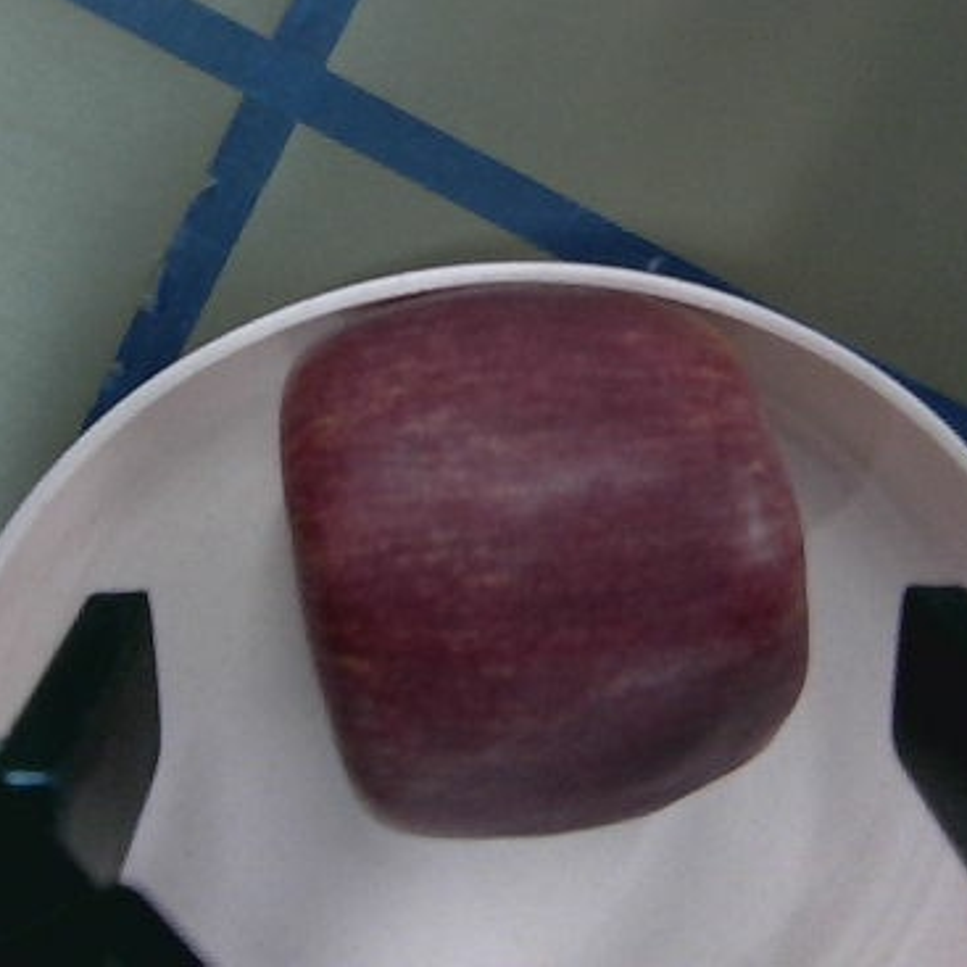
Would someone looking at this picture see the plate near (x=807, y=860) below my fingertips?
yes

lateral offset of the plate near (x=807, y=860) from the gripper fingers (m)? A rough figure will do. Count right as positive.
0.06

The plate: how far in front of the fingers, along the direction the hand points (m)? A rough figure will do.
0.06

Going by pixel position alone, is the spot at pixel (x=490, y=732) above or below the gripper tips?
below

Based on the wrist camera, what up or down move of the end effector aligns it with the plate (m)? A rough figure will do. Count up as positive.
-0.08

